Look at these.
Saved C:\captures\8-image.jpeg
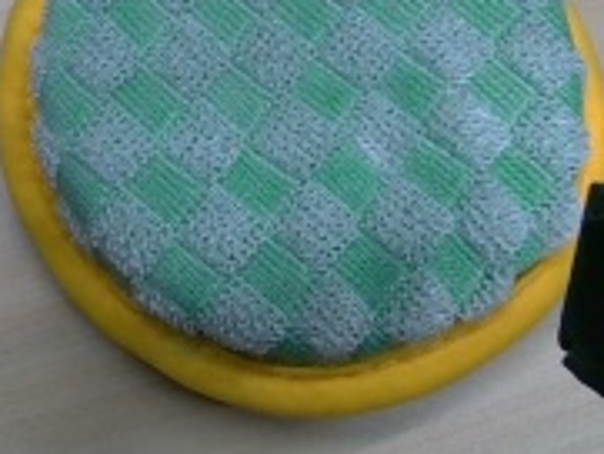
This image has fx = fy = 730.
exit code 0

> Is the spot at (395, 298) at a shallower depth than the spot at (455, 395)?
Yes
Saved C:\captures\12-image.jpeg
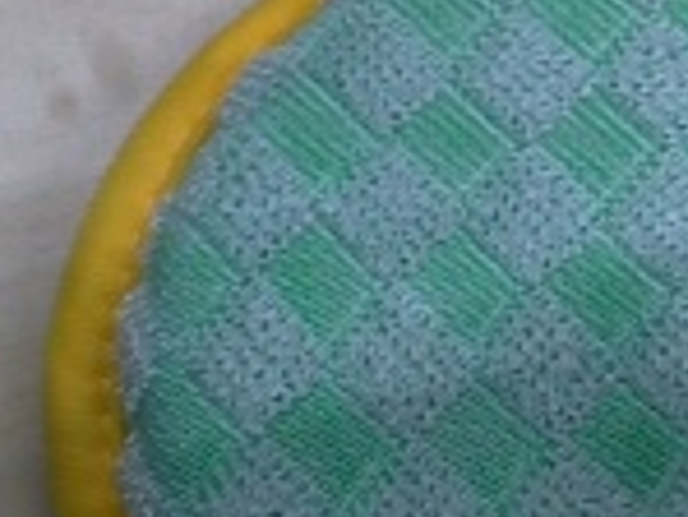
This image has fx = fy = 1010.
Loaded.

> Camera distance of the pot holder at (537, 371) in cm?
10.8 cm
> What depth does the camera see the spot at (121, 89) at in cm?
13.9 cm
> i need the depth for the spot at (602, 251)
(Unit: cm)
11.2 cm
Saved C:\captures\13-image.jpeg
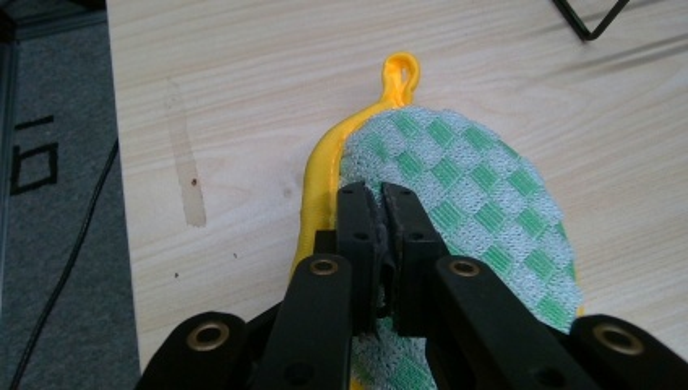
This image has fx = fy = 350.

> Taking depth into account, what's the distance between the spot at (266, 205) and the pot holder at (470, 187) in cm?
9.1 cm
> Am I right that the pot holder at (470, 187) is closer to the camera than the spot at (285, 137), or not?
Yes
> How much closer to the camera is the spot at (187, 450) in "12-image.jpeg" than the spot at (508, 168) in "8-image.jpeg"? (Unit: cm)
3.3 cm
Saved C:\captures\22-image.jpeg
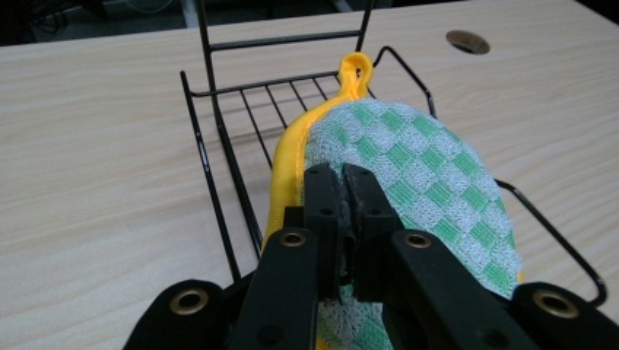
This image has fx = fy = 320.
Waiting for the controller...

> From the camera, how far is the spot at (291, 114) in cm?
25.4 cm
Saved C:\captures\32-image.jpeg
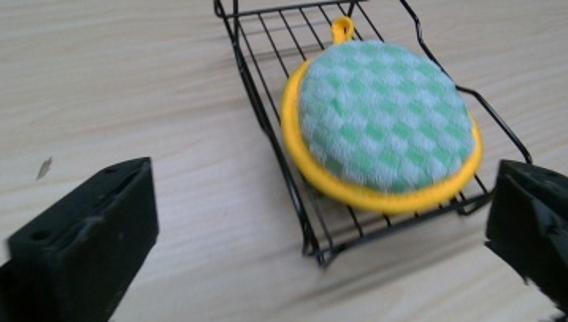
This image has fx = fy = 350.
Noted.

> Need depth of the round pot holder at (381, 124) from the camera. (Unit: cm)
18.5 cm
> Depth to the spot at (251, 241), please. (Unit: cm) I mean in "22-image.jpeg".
18.7 cm
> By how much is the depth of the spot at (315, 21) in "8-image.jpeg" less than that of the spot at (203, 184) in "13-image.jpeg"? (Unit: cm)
3.8 cm
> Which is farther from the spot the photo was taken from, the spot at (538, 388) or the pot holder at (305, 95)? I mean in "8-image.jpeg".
The spot at (538, 388)
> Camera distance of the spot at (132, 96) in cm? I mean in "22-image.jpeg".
24.8 cm
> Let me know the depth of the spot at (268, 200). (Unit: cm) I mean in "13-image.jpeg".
16.9 cm
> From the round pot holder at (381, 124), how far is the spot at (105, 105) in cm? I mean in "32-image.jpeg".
19.8 cm
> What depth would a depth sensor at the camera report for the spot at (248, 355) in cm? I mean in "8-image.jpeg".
13.7 cm
